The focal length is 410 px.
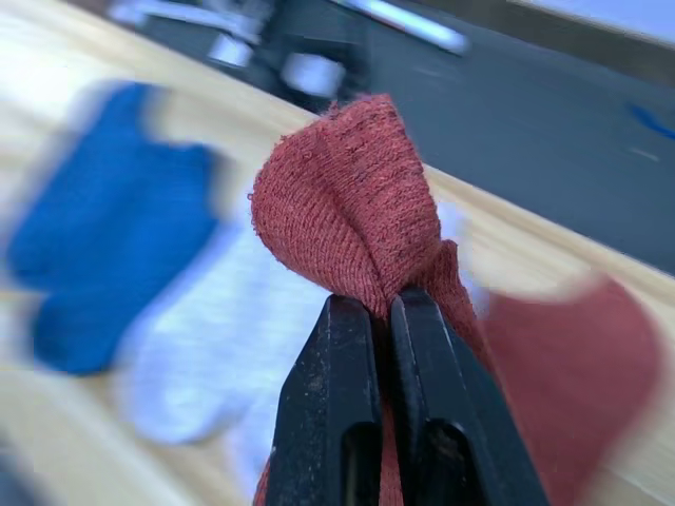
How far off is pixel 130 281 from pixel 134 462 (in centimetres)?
10.8

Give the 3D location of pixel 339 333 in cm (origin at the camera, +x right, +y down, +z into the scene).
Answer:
(0.0, 1.6, 7.5)

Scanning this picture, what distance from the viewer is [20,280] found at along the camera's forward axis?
290 millimetres

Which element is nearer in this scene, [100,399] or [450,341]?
[450,341]

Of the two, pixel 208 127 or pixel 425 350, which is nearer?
pixel 425 350

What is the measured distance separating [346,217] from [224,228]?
19.1 cm

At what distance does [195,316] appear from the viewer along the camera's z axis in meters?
0.245

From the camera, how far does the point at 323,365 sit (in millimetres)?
68

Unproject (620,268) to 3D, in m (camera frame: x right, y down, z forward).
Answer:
(0.153, 0.011, 0.225)

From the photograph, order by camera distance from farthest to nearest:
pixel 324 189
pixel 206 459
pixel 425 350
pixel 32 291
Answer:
pixel 32 291 > pixel 206 459 > pixel 324 189 > pixel 425 350

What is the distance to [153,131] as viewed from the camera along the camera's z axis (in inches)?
12.35

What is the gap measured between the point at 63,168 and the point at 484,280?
0.324m

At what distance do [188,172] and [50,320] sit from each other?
0.431 ft

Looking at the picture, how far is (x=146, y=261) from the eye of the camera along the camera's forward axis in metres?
0.271

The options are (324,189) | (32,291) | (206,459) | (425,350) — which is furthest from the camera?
(32,291)

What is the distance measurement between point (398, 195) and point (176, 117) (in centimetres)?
28.6

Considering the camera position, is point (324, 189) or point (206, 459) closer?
point (324, 189)

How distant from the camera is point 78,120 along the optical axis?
34.7cm

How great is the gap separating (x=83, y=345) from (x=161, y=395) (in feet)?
0.217

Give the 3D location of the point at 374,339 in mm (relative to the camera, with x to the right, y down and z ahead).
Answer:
(7, 19, 87)

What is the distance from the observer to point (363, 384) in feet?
0.206

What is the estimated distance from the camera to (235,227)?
266mm

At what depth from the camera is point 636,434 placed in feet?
0.665
